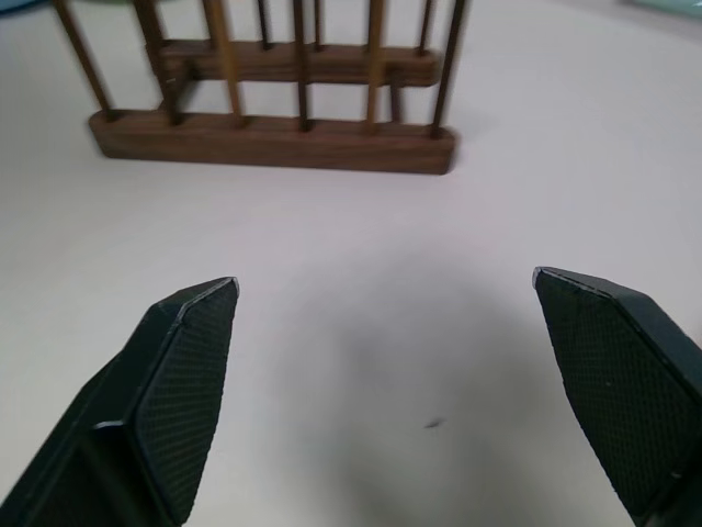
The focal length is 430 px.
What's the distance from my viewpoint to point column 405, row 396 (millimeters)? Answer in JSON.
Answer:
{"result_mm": 151}
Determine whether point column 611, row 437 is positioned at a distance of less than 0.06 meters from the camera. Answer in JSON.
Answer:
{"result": false}
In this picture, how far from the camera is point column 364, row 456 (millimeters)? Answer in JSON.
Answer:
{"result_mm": 139}
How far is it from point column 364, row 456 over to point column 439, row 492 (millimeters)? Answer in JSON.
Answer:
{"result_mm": 25}
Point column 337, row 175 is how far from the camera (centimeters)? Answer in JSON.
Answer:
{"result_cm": 23.8}
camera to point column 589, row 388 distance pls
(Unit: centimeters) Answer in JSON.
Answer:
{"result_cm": 7.9}
